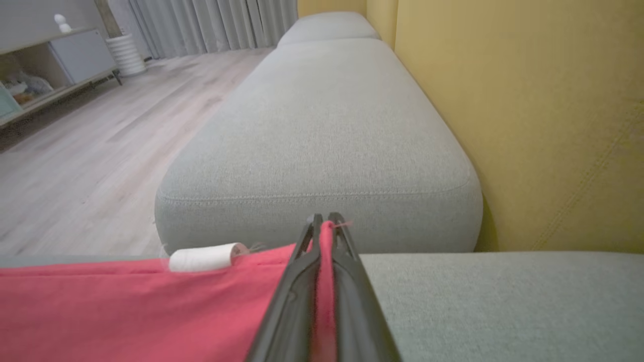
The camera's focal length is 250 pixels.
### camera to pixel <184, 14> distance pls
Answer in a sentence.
Pixel <184, 14> sits about 2.760 metres away.

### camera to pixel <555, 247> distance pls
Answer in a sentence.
Pixel <555, 247> sits about 0.327 metres away.

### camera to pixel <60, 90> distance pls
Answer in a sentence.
Pixel <60, 90> sits about 1.731 metres away.

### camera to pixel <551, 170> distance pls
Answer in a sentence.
Pixel <551, 170> sits about 0.302 metres away.

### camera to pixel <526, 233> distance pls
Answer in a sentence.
Pixel <526, 233> sits about 0.354 metres away.

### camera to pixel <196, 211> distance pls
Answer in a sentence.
Pixel <196, 211> sits about 0.386 metres away.

